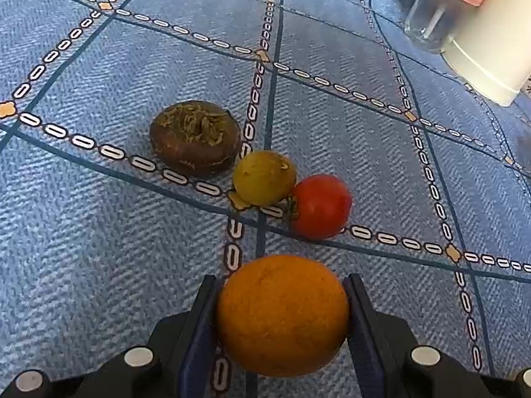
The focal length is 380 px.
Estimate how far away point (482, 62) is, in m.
0.419
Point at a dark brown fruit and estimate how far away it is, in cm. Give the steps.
Location: (194, 137)
Edges: (149, 137), (239, 137)
Span in pixels = 239 - 149 = 90 px
Physical span: about 4.1 cm
Depth = focal length * physical span / span in pixels = 380 * 4.1 / 90 = 17.3 cm
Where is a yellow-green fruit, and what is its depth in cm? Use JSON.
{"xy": [263, 177], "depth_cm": 16.0}
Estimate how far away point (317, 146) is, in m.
0.219
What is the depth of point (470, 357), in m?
0.154
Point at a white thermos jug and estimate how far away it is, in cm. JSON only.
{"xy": [511, 26], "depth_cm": 37.7}
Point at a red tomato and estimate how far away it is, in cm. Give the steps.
Location: (321, 205)
Edges: (319, 240), (324, 174)
Span in pixels = sqrt((324 - 319)^2 + (240 - 174)^2) = 66 px
Physical span: about 2.9 cm
Depth = focal length * physical span / span in pixels = 380 * 2.9 / 66 = 16.7 cm
